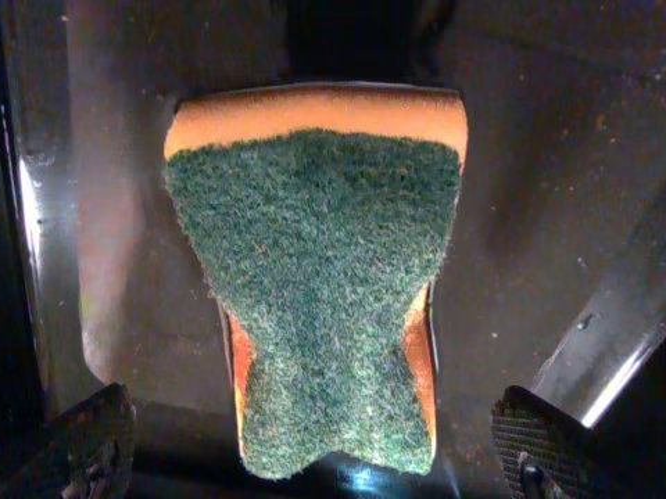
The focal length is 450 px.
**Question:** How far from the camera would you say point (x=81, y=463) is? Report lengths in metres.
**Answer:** approx. 0.074 metres

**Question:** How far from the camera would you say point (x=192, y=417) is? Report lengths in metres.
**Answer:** approx. 0.151 metres

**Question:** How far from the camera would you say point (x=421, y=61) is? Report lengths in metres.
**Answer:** approx. 0.094 metres

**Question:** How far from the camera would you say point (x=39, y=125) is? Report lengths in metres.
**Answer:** approx. 0.100 metres

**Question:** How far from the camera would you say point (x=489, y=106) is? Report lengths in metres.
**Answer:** approx. 0.100 metres

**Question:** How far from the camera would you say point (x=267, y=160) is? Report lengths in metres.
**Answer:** approx. 0.083 metres

